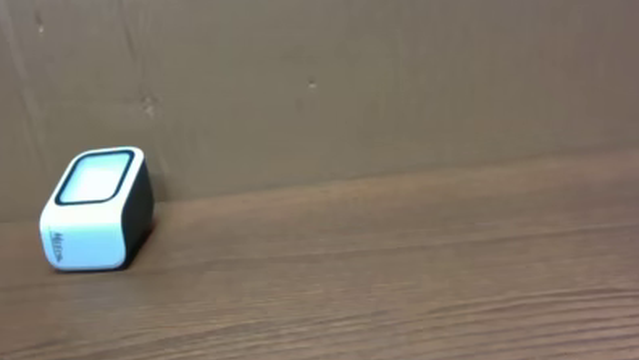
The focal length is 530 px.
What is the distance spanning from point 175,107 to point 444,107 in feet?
1.01

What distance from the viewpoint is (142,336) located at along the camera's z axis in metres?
0.40

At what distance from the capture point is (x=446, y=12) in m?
0.57

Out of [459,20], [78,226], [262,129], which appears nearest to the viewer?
[78,226]

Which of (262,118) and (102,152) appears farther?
(262,118)

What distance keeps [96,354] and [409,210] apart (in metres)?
0.33

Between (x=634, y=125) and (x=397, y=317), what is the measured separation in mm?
412

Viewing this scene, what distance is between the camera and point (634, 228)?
18.63 inches

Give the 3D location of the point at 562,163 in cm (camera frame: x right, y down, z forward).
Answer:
(26.7, -1.7, 61.1)

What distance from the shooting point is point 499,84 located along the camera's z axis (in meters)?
0.61

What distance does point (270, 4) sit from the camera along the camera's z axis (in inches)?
22.24

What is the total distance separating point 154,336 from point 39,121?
1.152ft

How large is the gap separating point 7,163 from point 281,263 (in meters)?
0.40

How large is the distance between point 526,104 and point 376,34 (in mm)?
188

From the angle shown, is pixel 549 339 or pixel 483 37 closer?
pixel 549 339

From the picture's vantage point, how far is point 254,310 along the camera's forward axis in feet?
1.37

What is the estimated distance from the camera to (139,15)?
0.56m

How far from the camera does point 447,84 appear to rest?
0.60 m

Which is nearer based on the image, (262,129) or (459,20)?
(459,20)

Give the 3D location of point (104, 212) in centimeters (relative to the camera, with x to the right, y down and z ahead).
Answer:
(-20.7, 3.1, 48.3)

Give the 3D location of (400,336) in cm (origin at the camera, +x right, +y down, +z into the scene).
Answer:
(5.7, 11.1, 37.4)

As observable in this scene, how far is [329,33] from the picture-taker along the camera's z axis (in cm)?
57.9

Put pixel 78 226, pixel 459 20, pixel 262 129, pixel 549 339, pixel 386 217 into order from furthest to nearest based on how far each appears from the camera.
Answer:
pixel 262 129 > pixel 459 20 > pixel 386 217 > pixel 78 226 > pixel 549 339
